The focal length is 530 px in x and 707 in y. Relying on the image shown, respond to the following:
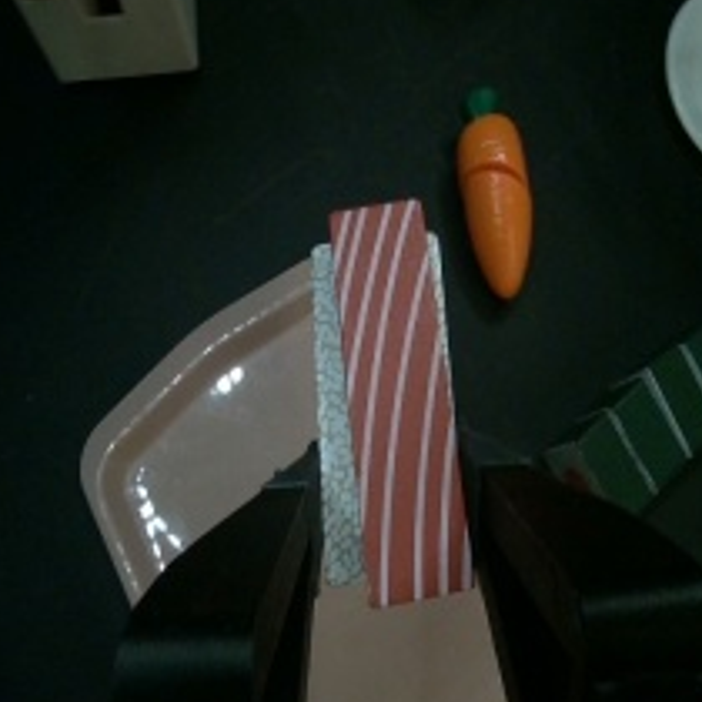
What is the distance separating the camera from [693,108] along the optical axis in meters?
0.320

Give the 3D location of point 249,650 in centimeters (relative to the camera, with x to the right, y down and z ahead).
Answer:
(-1.3, 3.0, 6.9)

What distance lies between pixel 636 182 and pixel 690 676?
0.299 metres

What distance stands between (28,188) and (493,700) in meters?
0.330

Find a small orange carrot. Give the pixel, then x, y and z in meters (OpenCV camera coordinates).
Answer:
(493, 202), at (0.075, -0.059, 0.275)

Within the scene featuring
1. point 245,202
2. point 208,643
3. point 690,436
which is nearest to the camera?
point 208,643

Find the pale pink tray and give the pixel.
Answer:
[182, 449]

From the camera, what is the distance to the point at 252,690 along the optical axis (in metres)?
0.068

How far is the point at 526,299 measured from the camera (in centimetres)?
29.8

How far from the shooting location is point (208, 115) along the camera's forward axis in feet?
1.044

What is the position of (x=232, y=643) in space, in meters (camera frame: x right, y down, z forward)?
(-0.016, 0.029, 0.070)

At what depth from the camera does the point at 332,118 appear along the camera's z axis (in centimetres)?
31.9

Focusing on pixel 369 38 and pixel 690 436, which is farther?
pixel 369 38

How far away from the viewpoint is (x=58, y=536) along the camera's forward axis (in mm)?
272

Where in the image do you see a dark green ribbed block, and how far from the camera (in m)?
(653, 422), 0.246 m

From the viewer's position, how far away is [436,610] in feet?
0.866

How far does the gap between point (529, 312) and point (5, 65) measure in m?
0.328

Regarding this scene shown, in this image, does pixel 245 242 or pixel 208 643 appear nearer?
pixel 208 643

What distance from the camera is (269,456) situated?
274 millimetres

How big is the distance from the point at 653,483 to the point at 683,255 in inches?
4.89
